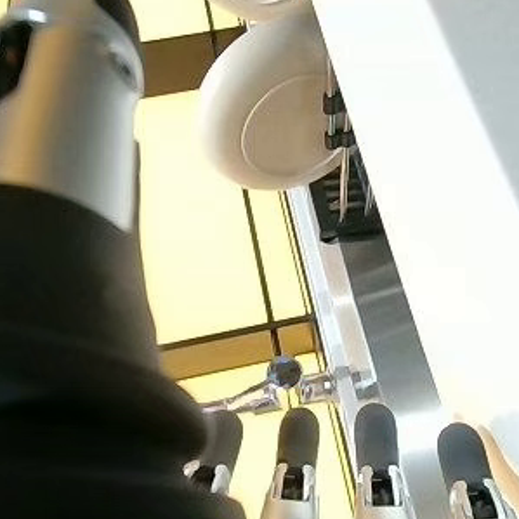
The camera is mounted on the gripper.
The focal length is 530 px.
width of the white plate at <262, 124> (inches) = 4.4
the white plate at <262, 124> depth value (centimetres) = 49.1
